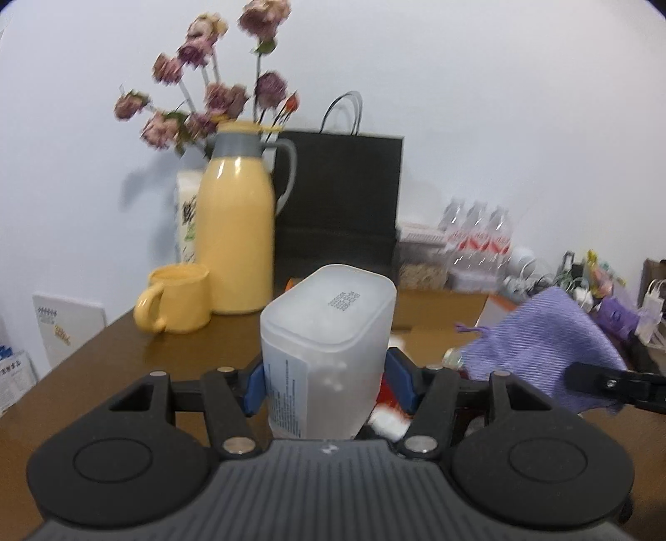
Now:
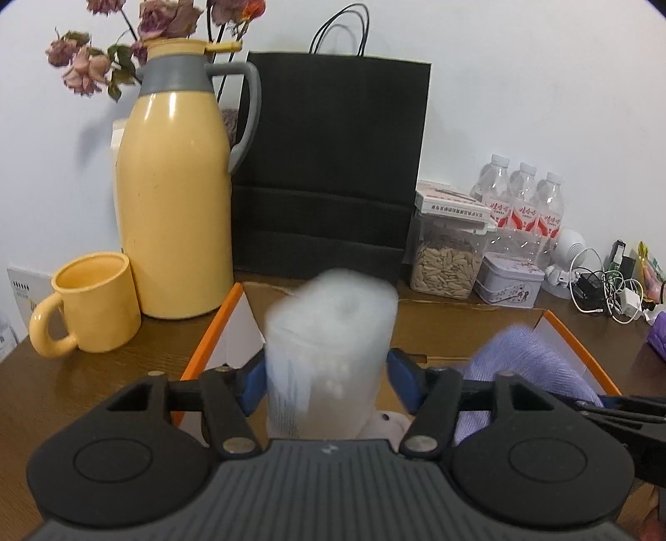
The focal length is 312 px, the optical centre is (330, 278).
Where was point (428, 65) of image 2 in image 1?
[400, 140]
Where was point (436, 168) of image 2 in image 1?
[411, 210]
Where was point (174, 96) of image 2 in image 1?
[238, 160]
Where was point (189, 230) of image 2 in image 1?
[250, 251]
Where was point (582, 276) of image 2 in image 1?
[536, 282]
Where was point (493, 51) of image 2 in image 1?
[450, 117]
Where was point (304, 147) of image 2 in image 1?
[318, 199]
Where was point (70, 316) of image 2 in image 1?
[166, 303]
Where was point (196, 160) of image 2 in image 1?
[256, 205]
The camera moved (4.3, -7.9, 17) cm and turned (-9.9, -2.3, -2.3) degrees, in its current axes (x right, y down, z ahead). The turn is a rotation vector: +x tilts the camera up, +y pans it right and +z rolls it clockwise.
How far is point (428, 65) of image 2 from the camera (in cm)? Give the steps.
Match in image 1: (400, 140)
Lens distortion: too large to triangulate
Depth ~ 31.5 cm
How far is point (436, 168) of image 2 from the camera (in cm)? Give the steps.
Match in image 1: (411, 210)
Lens distortion: too large to triangulate
Depth ~ 48.9 cm
